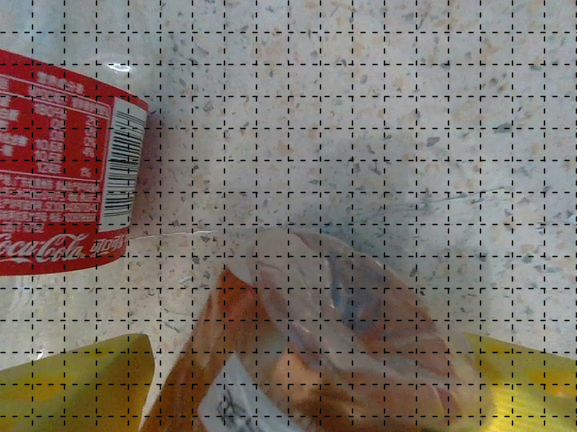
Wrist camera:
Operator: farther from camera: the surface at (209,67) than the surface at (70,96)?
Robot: yes
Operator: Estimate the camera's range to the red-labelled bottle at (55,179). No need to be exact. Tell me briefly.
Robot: Depth: 8cm.
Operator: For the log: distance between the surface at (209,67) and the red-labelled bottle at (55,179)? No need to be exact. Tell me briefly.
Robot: ~6cm
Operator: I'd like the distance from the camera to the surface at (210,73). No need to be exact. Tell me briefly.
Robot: Close to 11cm.
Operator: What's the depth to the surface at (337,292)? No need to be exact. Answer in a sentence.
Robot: I'd estimate 8cm.
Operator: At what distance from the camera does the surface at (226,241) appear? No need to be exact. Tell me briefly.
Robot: Depth: 12cm.
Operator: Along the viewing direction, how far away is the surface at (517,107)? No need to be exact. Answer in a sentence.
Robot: It's 9cm away.
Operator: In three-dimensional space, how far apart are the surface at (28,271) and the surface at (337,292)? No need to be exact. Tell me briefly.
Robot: roughly 7cm
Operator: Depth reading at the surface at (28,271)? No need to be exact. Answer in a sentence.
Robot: It's 8cm away.
